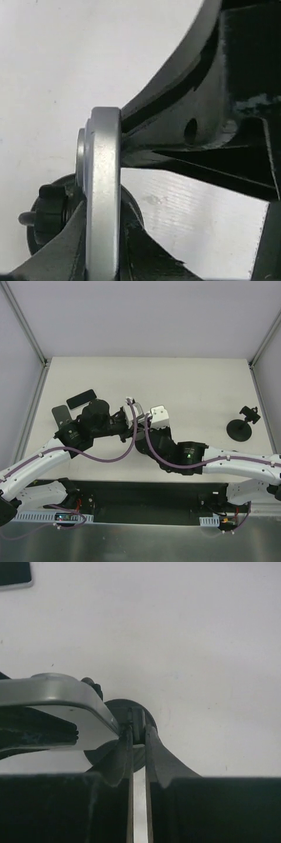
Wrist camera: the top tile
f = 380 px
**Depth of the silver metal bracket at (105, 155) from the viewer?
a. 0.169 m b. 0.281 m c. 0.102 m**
c. 0.102 m

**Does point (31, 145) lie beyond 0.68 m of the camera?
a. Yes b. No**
b. No

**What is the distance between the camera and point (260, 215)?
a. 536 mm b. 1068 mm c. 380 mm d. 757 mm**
c. 380 mm

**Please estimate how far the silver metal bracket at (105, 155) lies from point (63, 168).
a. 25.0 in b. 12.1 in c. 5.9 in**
b. 12.1 in

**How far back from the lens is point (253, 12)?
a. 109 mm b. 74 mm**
b. 74 mm

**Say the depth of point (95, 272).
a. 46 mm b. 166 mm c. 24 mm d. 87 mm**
d. 87 mm

